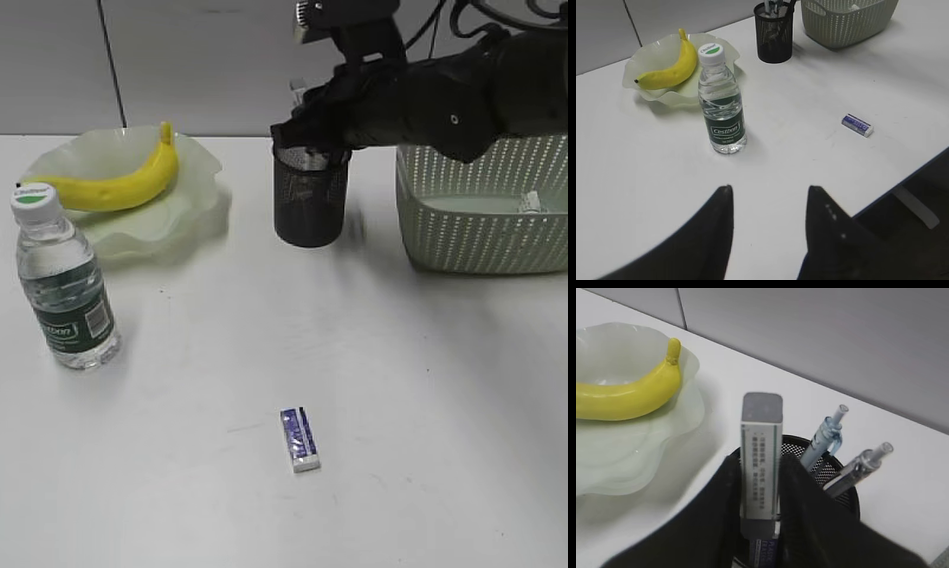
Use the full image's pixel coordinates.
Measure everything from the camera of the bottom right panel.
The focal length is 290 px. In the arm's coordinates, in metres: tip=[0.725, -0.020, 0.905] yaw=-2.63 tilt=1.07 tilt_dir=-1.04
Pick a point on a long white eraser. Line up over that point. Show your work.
Long white eraser: at (760, 428)
Going straight down, the gripper lands at: (760, 477)
Error right in the image ≈ 0.001 m
Error up in the image ≈ 0.008 m
Image right, in the arm's axes = (cos(yaw), sin(yaw)) = (cos(-2.63), sin(-2.63)) = (-0.872, -0.490)
Image up, in the arm's axes = (-sin(yaw), cos(yaw)) = (0.490, -0.872)
Move = error right × image right + error up × image up = 0.001 × (-0.872, -0.490) + 0.008 × (0.490, -0.872) = (0.003, -0.007) m
New position = tip + move = (0.725, -0.020) + (0.003, -0.007) = (0.728, -0.027) m
Distance to move = √(0.003² + (-0.007)²) = 0.008 m
Lined up already (within 0.02 m)? 0.008 < 0.02, so yes
